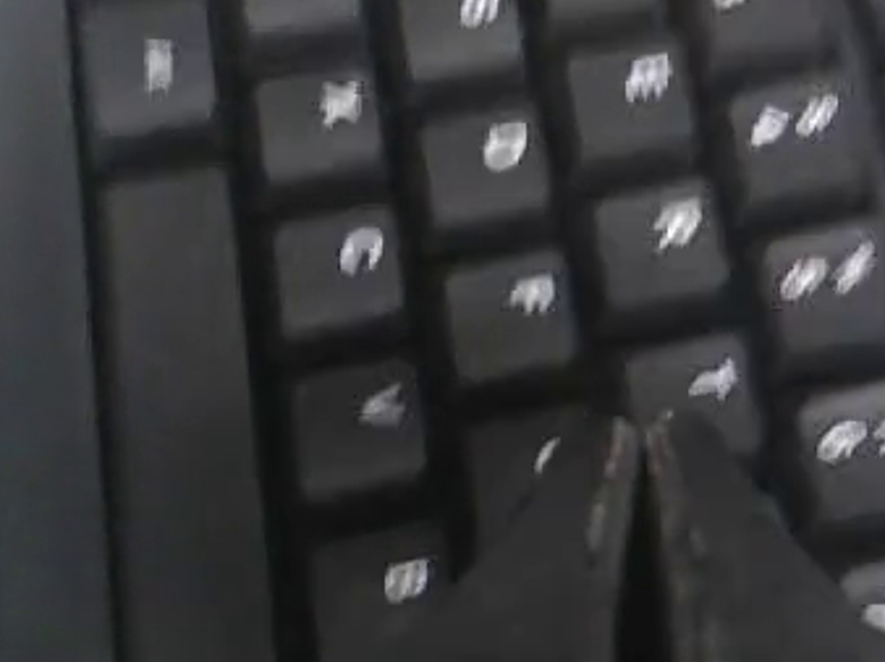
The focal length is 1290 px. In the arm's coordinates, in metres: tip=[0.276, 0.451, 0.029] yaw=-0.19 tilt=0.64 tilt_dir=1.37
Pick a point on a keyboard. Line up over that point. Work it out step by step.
Keyboard: at (488, 40)
Going straight down, the gripper lands at: (629, 581)
Offset right in the image ~ -0.018 m
Offset up in the image ~ 0.064 m
Image right, in the arm's axes = (cos(yaw), sin(yaw)) = (cos(-0.19), sin(-0.19)) = (0.982, -0.189)
Image up, in the arm's axes = (-sin(yaw), cos(yaw)) = (0.189, 0.982)
Move = offset right * image right + offset up * image up = -0.018 * (0.982, -0.189) + 0.064 * (0.189, 0.982) = (-0.006, 0.066) m
New position = tip + move = (0.276, 0.451) + (-0.006, 0.066) = (0.270, 0.517) m
Length of the move = sqrt((-0.006)**2 + 0.066**2) = 0.066 m
Lined up already (within 0.02 m)? 0.066 >= 0.02, so no
